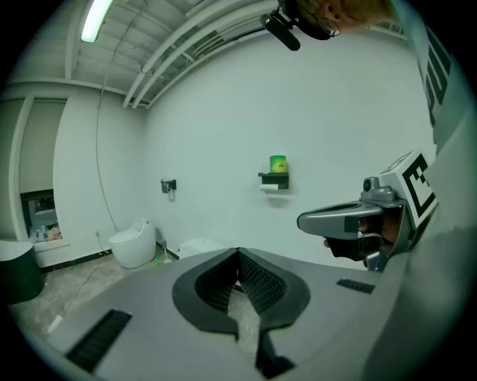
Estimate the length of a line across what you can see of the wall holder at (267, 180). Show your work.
True span ≈ 16.6 cm
Opposite edges: (261, 181), (288, 181)
Apparent span = 288 − 261 = 27 px
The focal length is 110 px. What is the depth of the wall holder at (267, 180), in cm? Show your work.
Distance = focal length × true span ÷ apparent span = 110 × 16.6 ÷ 27 = 67.6 cm
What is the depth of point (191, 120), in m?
1.023
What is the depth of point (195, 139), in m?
1.004
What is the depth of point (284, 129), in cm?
62.8
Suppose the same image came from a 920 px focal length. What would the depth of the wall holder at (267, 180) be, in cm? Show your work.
Distance = focal length × true span ÷ apparent span = 920 × 16.6 ÷ 27 = 565.6 cm
